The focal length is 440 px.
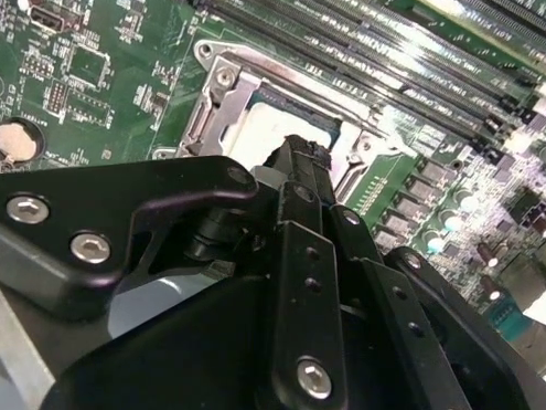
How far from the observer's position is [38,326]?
0.215 ft

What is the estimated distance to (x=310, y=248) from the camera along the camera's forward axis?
94mm

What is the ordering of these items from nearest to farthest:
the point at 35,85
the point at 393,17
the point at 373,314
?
1. the point at 373,314
2. the point at 393,17
3. the point at 35,85

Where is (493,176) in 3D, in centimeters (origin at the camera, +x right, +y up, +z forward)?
(10.4, 1.4, 20.6)

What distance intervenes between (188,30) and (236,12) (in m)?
0.02

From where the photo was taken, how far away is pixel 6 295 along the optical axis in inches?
2.63

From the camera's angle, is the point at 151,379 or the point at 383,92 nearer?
the point at 151,379

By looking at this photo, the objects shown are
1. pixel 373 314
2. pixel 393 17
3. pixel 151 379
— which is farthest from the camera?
pixel 393 17

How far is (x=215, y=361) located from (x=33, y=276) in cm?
3.0

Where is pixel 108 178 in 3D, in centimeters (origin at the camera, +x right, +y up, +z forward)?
(-3.2, 0.5, 8.5)

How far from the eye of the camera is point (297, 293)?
7.8 centimetres

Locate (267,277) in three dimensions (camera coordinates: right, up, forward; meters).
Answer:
(-0.001, -0.015, 0.089)

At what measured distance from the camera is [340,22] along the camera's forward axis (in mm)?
174

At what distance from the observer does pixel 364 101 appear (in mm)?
190

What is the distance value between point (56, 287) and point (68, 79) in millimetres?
159

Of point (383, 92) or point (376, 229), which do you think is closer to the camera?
point (383, 92)

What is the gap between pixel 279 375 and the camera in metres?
0.06

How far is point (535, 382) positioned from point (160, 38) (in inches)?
6.88

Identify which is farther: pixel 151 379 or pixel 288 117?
pixel 288 117

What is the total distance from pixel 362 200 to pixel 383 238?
0.86 inches

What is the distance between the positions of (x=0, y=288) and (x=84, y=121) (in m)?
0.15

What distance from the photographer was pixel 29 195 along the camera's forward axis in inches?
2.84

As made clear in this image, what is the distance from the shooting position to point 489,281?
0.759ft
